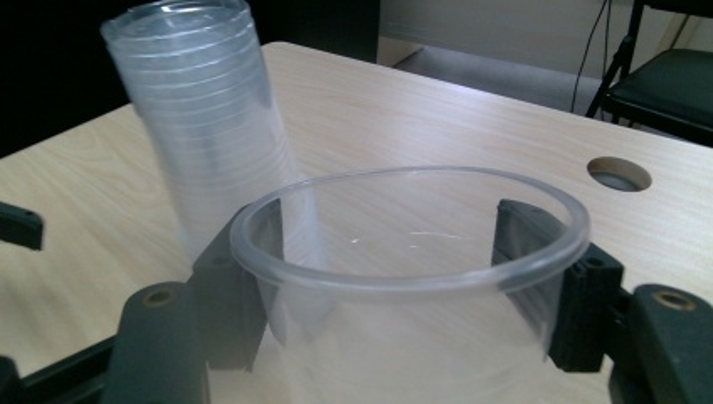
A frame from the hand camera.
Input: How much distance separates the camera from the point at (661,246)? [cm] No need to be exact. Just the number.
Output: 26
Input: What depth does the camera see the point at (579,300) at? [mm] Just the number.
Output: 71
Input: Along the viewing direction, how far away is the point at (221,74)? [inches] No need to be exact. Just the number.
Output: 5
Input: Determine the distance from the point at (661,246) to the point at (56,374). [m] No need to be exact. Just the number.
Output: 0.34
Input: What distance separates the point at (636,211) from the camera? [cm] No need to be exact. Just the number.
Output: 29
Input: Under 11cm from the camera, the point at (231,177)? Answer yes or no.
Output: no
